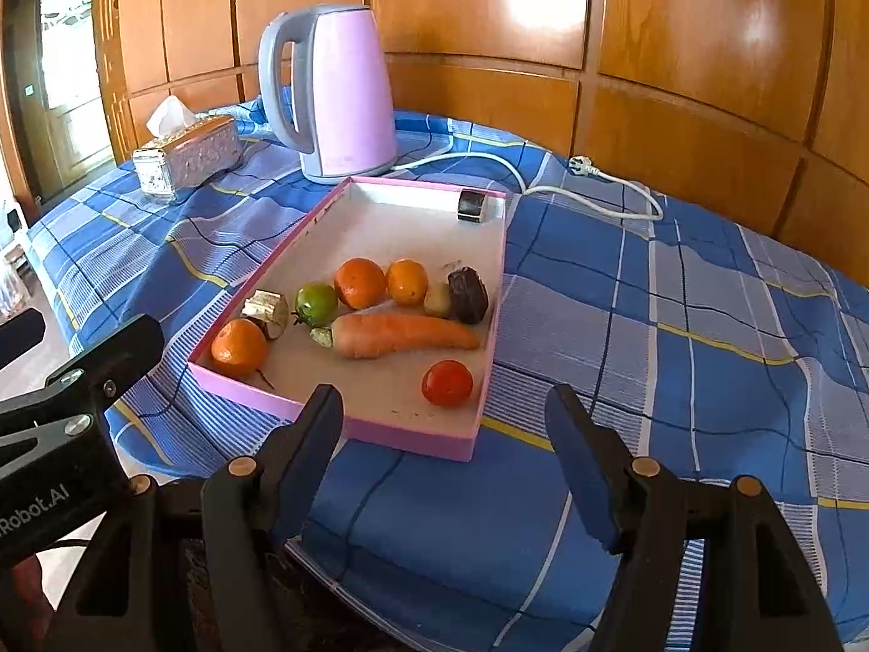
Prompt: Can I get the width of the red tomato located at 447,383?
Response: Roughly 3.1cm

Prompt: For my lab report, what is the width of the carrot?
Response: Roughly 2.7cm

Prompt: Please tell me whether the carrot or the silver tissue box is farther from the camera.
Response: The silver tissue box

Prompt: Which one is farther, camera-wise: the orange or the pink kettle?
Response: The pink kettle

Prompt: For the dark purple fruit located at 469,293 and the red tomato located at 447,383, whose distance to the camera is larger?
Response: The dark purple fruit

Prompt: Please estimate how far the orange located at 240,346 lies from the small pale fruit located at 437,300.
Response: Roughly 14.3cm

